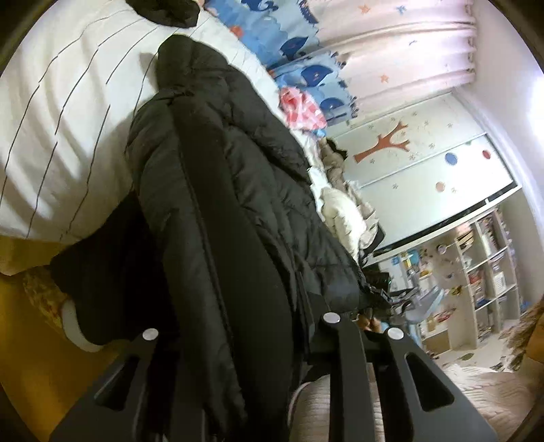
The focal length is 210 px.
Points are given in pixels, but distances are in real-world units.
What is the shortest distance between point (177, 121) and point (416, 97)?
7.359ft

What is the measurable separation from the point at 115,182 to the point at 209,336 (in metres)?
0.187

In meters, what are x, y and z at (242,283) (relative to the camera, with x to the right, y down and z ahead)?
(-0.011, 0.022, 0.079)

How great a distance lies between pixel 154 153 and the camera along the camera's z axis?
111 millimetres

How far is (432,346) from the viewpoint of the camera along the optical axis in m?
1.339

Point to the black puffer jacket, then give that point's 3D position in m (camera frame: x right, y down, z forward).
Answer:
(217, 177), at (-0.030, -0.028, 0.114)

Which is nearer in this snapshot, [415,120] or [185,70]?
[185,70]

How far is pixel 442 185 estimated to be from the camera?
4.386 feet

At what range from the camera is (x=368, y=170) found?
1.729 m

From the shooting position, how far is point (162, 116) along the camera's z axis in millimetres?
137

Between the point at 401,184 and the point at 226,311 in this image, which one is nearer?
the point at 226,311

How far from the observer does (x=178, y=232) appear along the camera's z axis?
3.40 inches

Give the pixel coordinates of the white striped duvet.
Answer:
(68, 101)

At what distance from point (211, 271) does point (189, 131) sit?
107mm

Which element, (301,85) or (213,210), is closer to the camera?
(213,210)

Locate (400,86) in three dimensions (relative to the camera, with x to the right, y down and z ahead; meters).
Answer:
(1.107, -1.209, 1.240)

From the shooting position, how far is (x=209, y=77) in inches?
9.13

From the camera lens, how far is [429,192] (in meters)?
1.397

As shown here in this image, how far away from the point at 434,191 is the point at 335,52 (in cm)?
134.9
